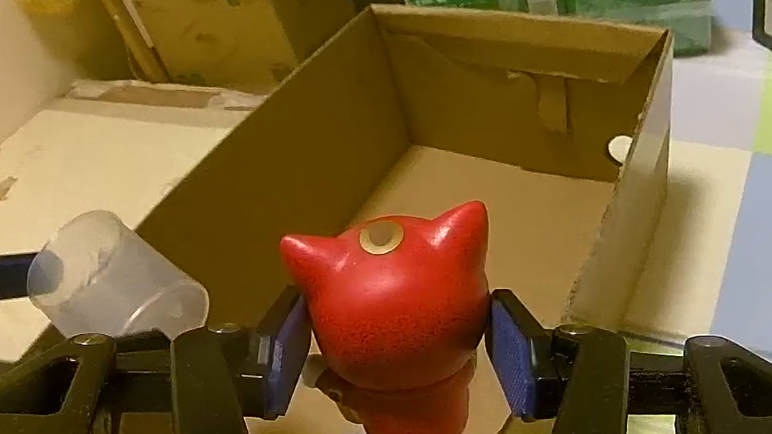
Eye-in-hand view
Before I pick it up, is the red cat-eared figurine at (397, 296) wider than 2 centimeters? (yes/no) Yes.
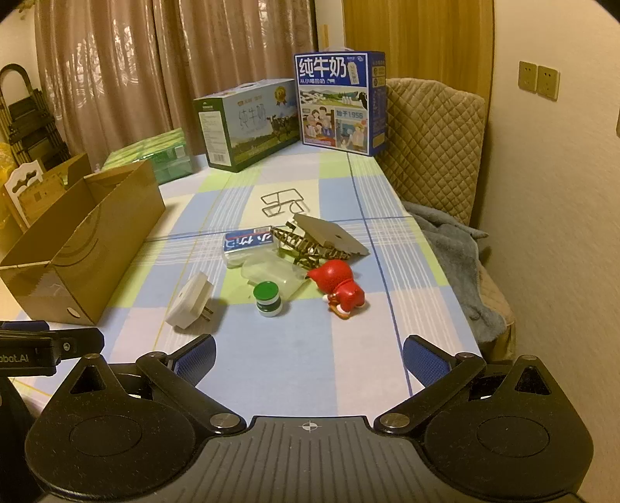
Before I pick it up, is the red toy wider than 2 centimeters? (yes/no) Yes.
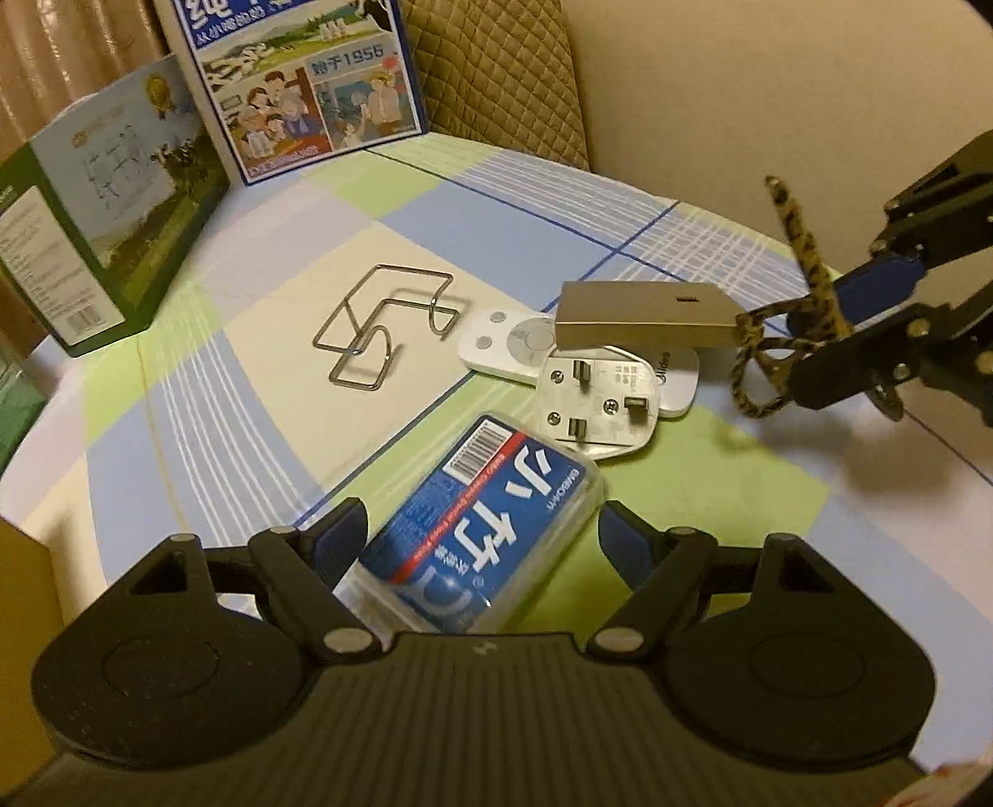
Before I pick it up, is the blue pack wider than 12 centimeters? (yes/no) No.
